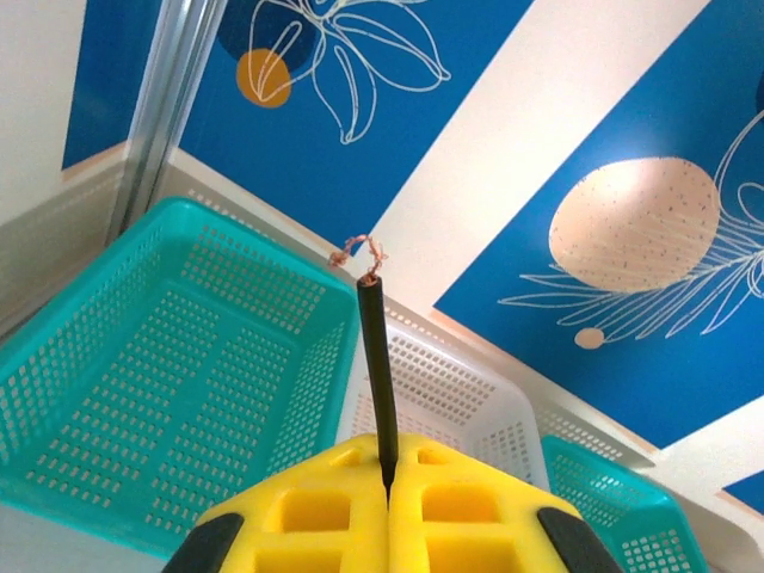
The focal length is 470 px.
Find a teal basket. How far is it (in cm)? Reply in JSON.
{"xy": [182, 375], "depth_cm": 50.3}
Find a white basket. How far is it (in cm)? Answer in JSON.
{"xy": [455, 402], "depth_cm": 65.0}
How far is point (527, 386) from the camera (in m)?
0.671
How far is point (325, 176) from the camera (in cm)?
55.0
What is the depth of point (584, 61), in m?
0.437
